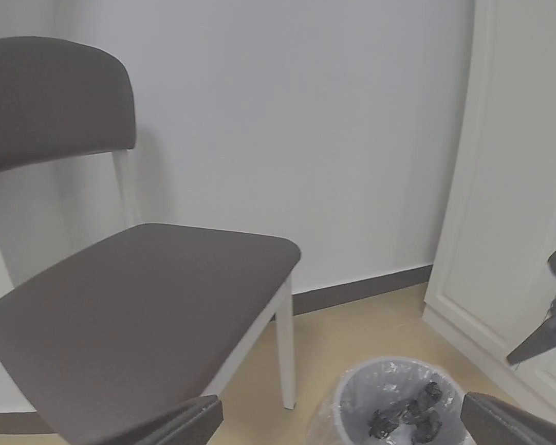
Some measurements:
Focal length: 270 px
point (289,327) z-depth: 48.3 centimetres
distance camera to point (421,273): 106.5 centimetres
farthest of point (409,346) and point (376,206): Point (376,206)
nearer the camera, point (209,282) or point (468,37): Point (209,282)
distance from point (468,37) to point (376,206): 76.4 centimetres
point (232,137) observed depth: 70.4 centimetres
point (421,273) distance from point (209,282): 104.6 centimetres
